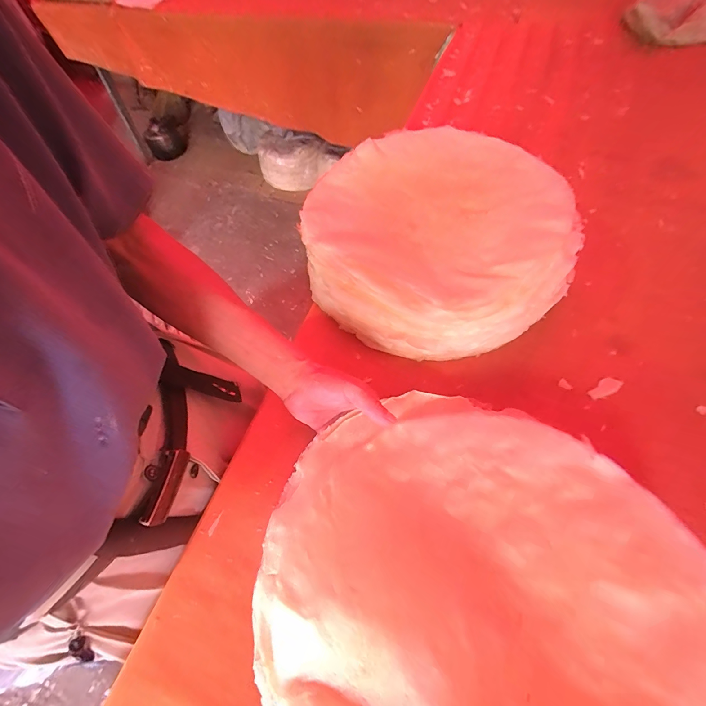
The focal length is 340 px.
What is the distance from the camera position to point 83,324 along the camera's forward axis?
0.700 feet

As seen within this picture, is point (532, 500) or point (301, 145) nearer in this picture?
point (532, 500)

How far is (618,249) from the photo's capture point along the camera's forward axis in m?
0.509

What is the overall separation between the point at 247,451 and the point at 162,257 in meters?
0.238

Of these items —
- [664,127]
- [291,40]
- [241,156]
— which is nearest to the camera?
[664,127]

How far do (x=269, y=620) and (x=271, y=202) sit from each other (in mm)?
1764

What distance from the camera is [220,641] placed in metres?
0.320

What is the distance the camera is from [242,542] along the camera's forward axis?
1.186 ft

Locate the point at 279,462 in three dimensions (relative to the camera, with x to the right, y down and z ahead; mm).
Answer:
(-88, 130, 402)

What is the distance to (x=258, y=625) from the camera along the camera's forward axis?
316 mm

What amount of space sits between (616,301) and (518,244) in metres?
0.179

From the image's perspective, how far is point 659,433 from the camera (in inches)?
15.39

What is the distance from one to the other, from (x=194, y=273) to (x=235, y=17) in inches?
66.76

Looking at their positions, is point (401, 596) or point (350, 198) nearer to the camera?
point (401, 596)

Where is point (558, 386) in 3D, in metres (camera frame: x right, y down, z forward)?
(0.261, 0.042, 0.427)

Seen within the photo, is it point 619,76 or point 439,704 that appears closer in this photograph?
point 439,704

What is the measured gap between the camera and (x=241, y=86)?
139.0cm

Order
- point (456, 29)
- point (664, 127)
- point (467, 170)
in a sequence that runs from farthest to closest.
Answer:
point (456, 29) → point (664, 127) → point (467, 170)

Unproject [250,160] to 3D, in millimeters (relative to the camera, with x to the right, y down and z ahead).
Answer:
(-603, -1130, 1973)

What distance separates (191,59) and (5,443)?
179.7cm

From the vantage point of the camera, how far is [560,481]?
1.084 feet

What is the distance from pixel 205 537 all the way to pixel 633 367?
0.559m

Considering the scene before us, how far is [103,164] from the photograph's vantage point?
0.269m
